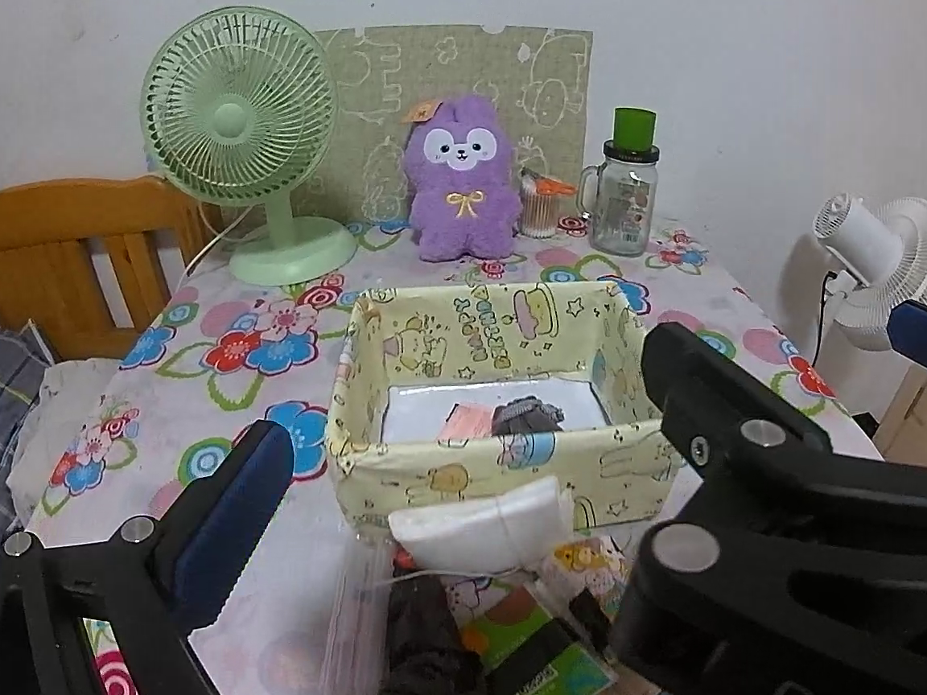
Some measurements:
<question>Is `depth(the green desk fan) - depth(the purple plush toy)` positive or negative?</question>
<answer>Negative</answer>
<question>If this photo were flipped left-to-right, would the green desk fan be to the left or right of the purple plush toy?</question>
<answer>Right</answer>
<question>Is pulling the green desk fan to the right in the photo a way to move it away from the purple plush toy?</question>
<answer>No</answer>
<question>Suppose the green desk fan and the purple plush toy were aligned directly in front of the lens, one behind the other. Which would hide the other, the purple plush toy or the green desk fan?</question>
<answer>The green desk fan</answer>
